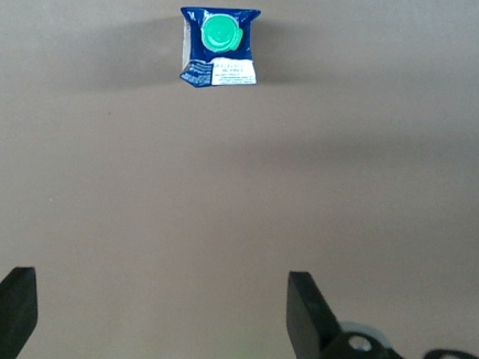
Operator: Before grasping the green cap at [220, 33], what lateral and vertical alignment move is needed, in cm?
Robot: 3.7 right / 13.0 up
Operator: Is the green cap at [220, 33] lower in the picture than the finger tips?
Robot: no
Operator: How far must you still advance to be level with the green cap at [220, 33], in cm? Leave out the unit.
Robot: 21.7
